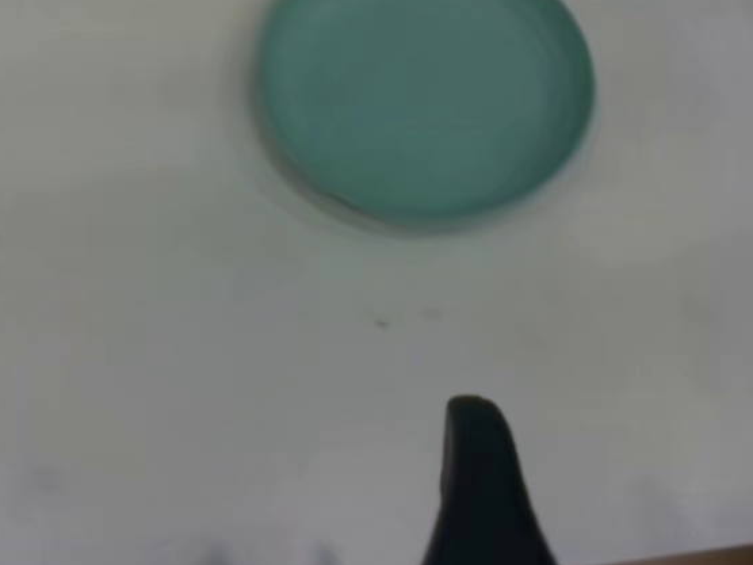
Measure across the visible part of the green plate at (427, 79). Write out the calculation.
Physical span ≈ 19.2 cm
Opposite edges: (271, 9), (572, 151)
Span in pixels = √((572 - 271)² + (151 - 9)²) = 333 px
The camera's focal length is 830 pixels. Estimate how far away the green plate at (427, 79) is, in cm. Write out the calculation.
Distance = focal length × physical span / span in pixels = 830 × 19.2 / 333 = 47.9 cm
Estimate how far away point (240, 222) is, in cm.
44.9
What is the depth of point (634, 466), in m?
0.428
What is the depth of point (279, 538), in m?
0.395
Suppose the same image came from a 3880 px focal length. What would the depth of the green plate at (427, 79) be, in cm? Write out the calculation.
Distance = focal length × physical span / span in pixels = 3880 × 19.2 / 333 = 223.7 cm
